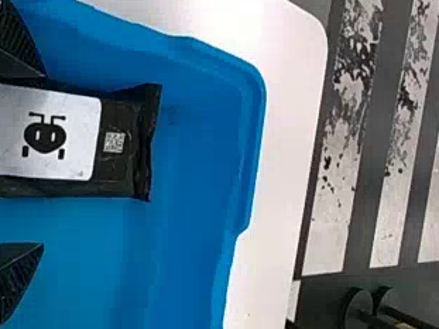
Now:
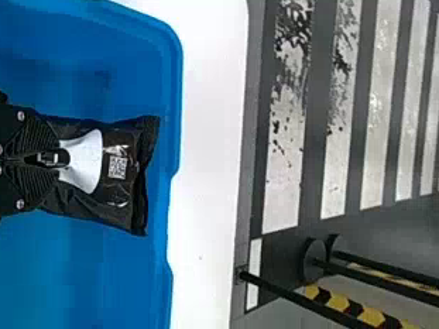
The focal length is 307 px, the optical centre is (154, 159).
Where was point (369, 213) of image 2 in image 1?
[427, 268]
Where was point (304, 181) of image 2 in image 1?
[353, 223]
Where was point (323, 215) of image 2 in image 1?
[373, 263]
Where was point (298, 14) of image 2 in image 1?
[362, 46]
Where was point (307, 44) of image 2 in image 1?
[368, 78]
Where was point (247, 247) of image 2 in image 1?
hidden
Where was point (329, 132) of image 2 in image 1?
[387, 173]
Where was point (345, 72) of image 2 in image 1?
[410, 110]
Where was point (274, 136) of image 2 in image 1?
[324, 172]
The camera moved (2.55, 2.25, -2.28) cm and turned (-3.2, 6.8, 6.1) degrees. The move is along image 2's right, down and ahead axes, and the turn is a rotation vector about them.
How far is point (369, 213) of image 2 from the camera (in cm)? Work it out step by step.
Same point in image 1: (427, 268)
Lens distortion: small
Corrected for the turn = (427, 268) rotated by (3.2, -6.8, -6.1) degrees = (372, 216)
Disparity in x = 372 - 369 = 3 px, too small to triangulate
Estimated depth ~ 282.2 cm
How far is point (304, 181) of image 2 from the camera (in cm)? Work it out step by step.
Same point in image 1: (353, 223)
Lens distortion: small
Corrected for the turn = (353, 223) rotated by (3.2, -6.8, -6.1) degrees = (308, 184)
Disparity in x = 308 - 304 = 4 px, too small to triangulate
Estimated depth ~ 204.4 cm
